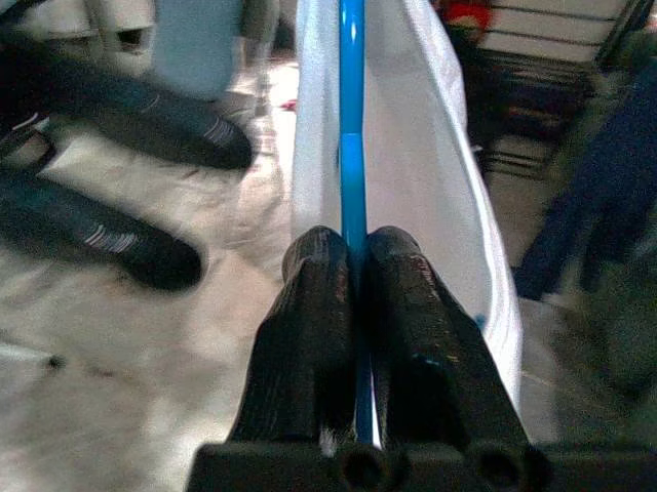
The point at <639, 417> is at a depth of 76 cm.
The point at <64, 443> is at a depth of 80 cm.
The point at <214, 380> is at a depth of 89 cm.
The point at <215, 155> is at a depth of 14 cm.
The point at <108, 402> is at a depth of 85 cm.
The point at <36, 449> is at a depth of 79 cm.
